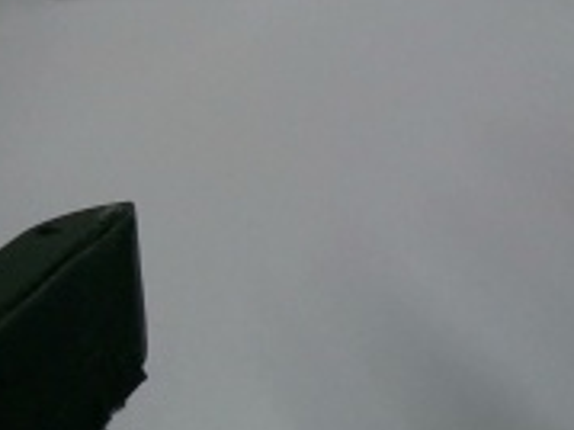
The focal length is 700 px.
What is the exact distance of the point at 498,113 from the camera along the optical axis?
211mm

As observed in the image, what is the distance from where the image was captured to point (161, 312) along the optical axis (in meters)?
0.22

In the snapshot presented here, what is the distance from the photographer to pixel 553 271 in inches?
6.75

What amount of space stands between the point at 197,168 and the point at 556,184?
0.12 meters

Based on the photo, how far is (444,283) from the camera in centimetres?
18.3

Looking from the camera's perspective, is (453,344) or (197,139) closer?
(453,344)

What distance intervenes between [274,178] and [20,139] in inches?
5.05

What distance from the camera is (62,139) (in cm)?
29.5

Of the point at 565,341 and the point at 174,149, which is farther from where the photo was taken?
the point at 174,149

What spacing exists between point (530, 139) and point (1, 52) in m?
0.27

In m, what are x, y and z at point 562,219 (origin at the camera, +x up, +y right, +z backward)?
(-0.002, 0.074, -0.179)

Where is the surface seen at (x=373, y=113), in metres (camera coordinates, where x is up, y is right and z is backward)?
(0.034, 0.030, -0.234)

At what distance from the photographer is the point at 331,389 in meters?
0.18

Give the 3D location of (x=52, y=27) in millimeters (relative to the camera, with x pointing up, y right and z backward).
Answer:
(92, -112, -358)

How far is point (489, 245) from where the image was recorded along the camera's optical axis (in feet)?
0.60

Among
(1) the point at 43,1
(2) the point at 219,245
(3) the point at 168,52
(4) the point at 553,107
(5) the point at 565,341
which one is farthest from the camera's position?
(1) the point at 43,1

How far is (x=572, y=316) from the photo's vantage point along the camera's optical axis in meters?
0.16

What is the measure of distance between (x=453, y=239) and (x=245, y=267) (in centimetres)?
6.4

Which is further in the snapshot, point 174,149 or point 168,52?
point 168,52

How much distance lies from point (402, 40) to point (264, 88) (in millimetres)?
55

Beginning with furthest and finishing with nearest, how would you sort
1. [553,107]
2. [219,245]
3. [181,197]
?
[181,197], [219,245], [553,107]

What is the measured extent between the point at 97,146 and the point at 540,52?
6.70 inches

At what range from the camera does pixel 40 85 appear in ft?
1.08
